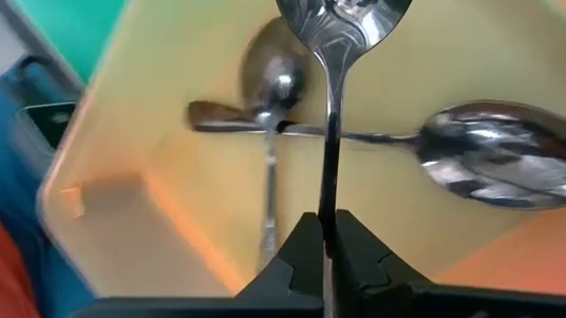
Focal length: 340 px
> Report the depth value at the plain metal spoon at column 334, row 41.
The plain metal spoon at column 334, row 41 sits about 3.8 inches away.
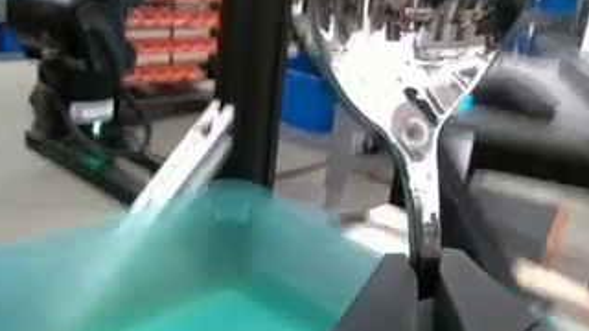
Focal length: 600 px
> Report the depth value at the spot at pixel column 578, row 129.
The spot at pixel column 578, row 129 sits about 23.2 inches away.
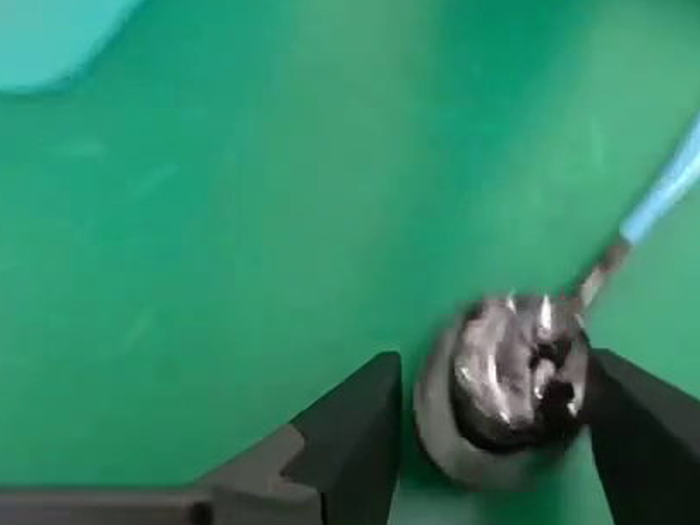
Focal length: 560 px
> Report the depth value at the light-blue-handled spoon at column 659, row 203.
The light-blue-handled spoon at column 659, row 203 sits about 5.5 inches away.
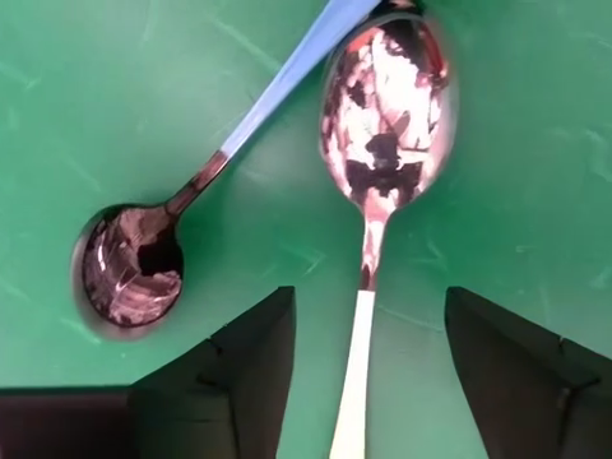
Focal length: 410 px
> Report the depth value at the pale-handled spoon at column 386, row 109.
The pale-handled spoon at column 386, row 109 sits about 3.8 inches away.
